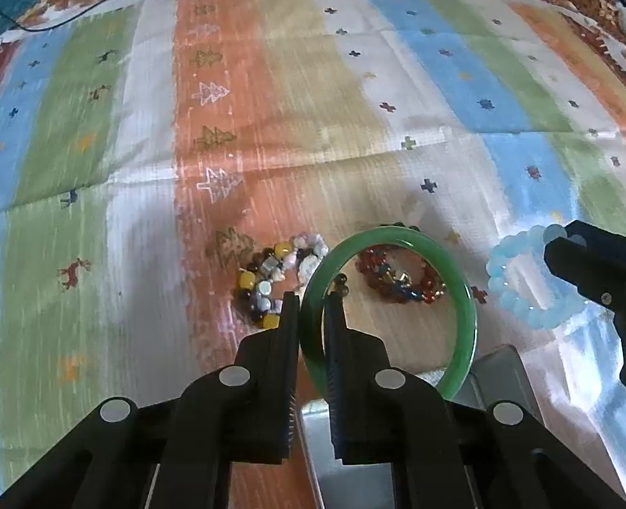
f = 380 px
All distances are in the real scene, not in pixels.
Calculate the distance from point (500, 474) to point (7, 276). 375 millimetres
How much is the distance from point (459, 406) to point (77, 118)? 452 millimetres
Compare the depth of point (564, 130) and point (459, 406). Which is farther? point (564, 130)
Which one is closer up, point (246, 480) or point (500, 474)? point (500, 474)
